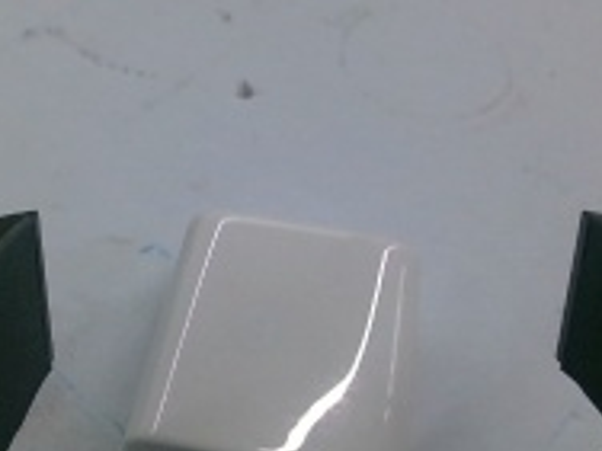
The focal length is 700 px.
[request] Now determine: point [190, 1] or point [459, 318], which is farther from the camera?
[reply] point [190, 1]
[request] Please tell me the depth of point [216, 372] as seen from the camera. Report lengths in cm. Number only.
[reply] 11.9
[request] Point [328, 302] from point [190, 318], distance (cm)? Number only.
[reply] 2.5
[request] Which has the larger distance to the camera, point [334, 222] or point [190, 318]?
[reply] point [334, 222]
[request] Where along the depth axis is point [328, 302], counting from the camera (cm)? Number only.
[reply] 12.9
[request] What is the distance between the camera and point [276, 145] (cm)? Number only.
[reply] 18.6
